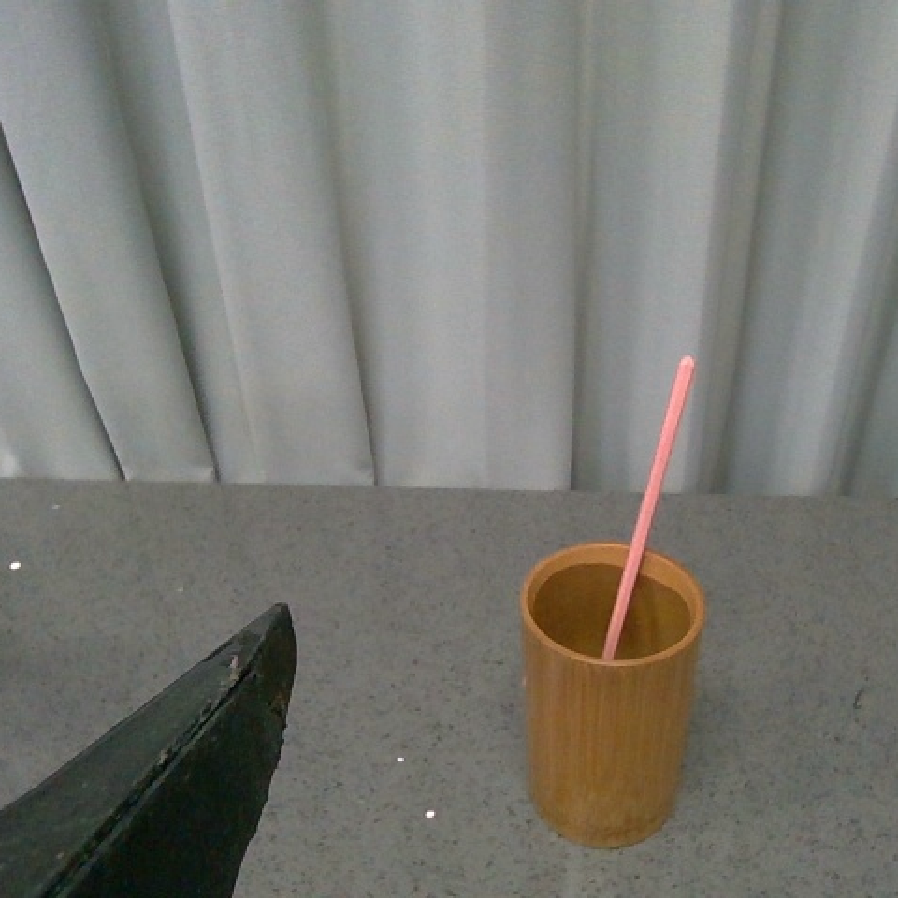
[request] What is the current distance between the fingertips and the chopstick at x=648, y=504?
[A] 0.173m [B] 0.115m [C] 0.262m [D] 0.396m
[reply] [C] 0.262m
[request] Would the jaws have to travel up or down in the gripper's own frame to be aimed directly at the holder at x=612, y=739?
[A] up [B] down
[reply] [B] down
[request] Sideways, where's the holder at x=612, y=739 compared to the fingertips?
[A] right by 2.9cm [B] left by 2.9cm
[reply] [A] right by 2.9cm
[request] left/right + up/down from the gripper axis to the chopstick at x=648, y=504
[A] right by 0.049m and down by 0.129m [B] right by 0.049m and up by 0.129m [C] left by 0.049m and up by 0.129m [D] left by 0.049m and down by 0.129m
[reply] [A] right by 0.049m and down by 0.129m
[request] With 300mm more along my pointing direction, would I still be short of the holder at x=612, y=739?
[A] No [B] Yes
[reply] [A] No
